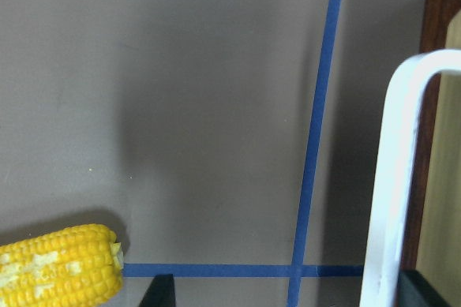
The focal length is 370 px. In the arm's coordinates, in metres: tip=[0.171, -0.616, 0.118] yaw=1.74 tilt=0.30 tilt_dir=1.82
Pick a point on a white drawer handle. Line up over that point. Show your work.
White drawer handle: pixel (390, 195)
Going straight down, the gripper lands at: (226, 213)
Gap right in the picture ≈ 0.030 m
Gap up in the picture ≈ 0.041 m
Picture right, in the arm's axes = (cos(yaw), sin(yaw)) = (cos(1.74), sin(1.74)) = (-0.168, 0.986)
Picture up, in the arm's axes = (-sin(yaw), cos(yaw)) = (-0.986, -0.168)
Move = gap right · picture right + gap up · picture up = 0.030 · (-0.168, 0.986) + 0.041 · (-0.986, -0.168) = (-0.045, 0.023) m
New position = tip + move = (0.171, -0.616) + (-0.045, 0.023) = (0.126, -0.593) m
Length of the move = √((-0.045)² + 0.023²) = 0.051 m
Lined up already (within 0.02 m)? 0.051 ≥ 0.02, so no
